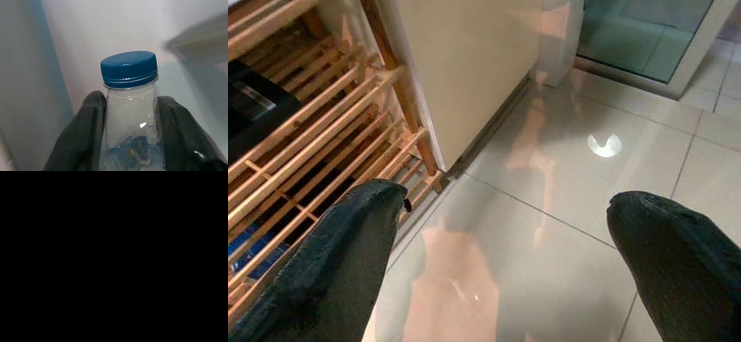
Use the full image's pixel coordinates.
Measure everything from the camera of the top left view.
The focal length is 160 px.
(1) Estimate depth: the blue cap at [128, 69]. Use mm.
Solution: 77
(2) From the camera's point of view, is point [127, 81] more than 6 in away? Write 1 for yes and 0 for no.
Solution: 0
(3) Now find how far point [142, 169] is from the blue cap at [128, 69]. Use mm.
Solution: 60
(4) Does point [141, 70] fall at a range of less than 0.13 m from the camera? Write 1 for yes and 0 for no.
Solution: 1
